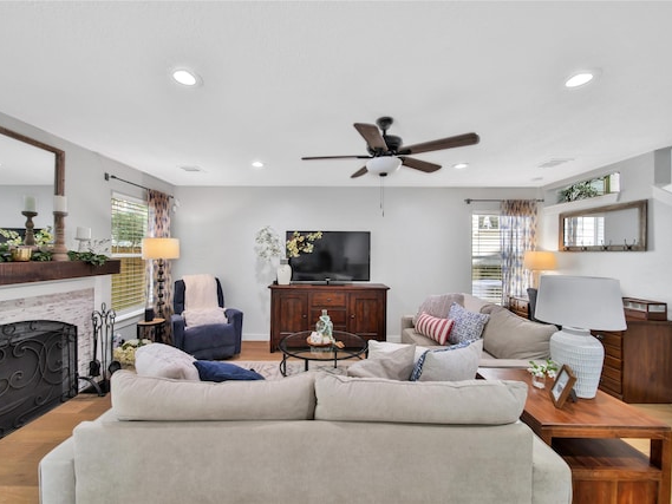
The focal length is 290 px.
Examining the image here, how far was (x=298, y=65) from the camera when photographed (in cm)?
167

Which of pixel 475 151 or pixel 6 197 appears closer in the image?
pixel 6 197

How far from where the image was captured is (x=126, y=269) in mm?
3857

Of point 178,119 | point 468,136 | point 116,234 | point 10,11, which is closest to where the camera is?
point 10,11

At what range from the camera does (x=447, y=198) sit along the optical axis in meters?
4.85

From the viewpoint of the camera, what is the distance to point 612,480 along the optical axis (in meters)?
1.41

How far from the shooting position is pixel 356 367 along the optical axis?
158 centimetres

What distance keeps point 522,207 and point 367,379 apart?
458 cm

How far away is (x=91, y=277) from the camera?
2.99 m

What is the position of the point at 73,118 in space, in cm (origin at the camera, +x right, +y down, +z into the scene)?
(-215, -109, 233)

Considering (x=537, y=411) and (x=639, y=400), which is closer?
(x=537, y=411)

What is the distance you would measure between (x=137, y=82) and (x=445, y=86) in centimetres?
196

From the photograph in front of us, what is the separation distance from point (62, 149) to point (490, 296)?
592 cm

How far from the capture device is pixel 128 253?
12.7 ft

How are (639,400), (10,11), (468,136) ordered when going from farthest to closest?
(639,400) → (468,136) → (10,11)

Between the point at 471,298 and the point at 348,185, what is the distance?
8.04 feet

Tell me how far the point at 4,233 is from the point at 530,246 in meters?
6.25

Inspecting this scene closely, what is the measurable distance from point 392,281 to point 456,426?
364cm

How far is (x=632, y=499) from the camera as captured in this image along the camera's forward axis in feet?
4.66

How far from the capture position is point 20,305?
7.59ft

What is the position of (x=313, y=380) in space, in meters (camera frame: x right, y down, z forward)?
(-0.10, 0.59, 1.33)

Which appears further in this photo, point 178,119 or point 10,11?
point 178,119

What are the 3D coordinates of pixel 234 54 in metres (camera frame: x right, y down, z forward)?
(-0.55, -1.07, 1.57)
